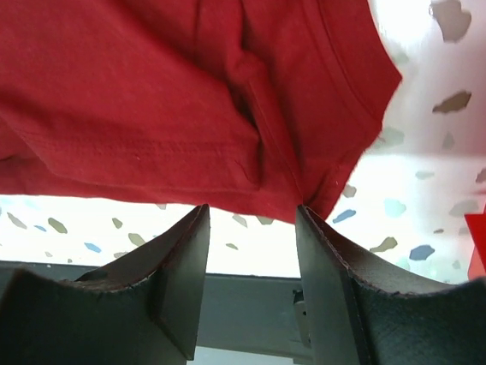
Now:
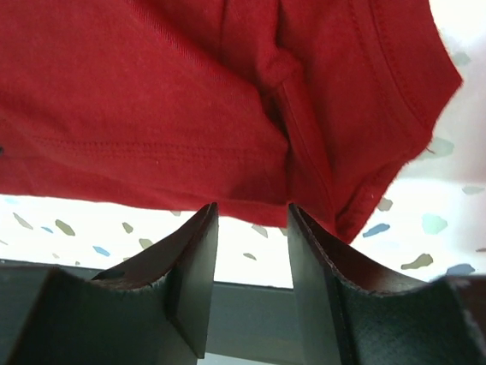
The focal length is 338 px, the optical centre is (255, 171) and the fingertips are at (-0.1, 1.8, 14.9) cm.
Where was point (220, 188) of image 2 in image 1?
[200, 180]
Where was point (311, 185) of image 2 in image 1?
[281, 174]
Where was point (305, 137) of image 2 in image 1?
[272, 130]
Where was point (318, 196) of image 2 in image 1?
[288, 184]
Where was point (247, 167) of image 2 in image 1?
[224, 159]
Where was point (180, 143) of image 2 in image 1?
[163, 139]
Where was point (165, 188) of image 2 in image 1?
[149, 183]
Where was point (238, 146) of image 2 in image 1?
[214, 139]
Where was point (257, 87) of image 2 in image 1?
[228, 85]
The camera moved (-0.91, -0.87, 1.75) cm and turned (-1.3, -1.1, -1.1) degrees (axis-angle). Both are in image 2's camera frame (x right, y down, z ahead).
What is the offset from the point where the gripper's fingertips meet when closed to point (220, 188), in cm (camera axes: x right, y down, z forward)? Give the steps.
Same point in image 1: (200, 180)
Lens distortion: small
Corrected for the turn = (200, 180) rotated by (1.3, 1.1, 1.1) degrees = (207, 171)
Disparity in y = 171 - 188 = -17 px
Pixels from centre = 171 - 171 = 0 px
Depth = (focal length × move down - pixels from centre × move ahead) / disparity = (338 × (-0.87) - 0 × 1.75) / (-17) = (-294.06 - 0) / (-17) = -294.06 / (-17) = 17.3 cm
Right of the camera = (x - centre x) × depth / focal length = (220 - 255) × 17.3 / 338 = -1.8 cm
Down from the camera = (y - centre y) × depth / focal length = (188 - 171) × 17.3 / 338 = 0.9 cm
Offset = (right, down, depth) - fingertips = (-1.8, 0.9, 17.3) - (-0.1, 1.8, 14.9) = (-1.7, -0.9, 2.4) cm
Between the fingers? no
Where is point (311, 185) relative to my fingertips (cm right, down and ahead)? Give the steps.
Same point in image 1: (281, 174)
Lens distortion: small
Corrected for the turn = (281, 174) rotated by (1.3, 1.1, 1.1) degrees = (288, 167)
Disparity in x = 288 - 311 = -23 px
Pixels from centre = 288 - 255 = 33 px
Depth = (focal length × move right - pixels from centre × move ahead) / disparity = (338 × (-0.91) - 33 × 1.75) / (-23) = (-307.58 - 57.75) / (-23) = -365.33 / (-23) = 15.9 cm
Right of the camera = (x - centre x) × depth / focal length = (311 - 255) × 15.9 / 338 = 2.6 cm
Down from the camera = (y - centre y) × depth / focal length = (185 - 171) × 15.9 / 338 = 0.7 cm
Offset = (right, down, depth) - fingertips = (2.6, 0.7, 15.9) - (-0.1, 1.8, 14.9) = (2.7, -1.1, 1.0) cm
Between the fingers? maybe
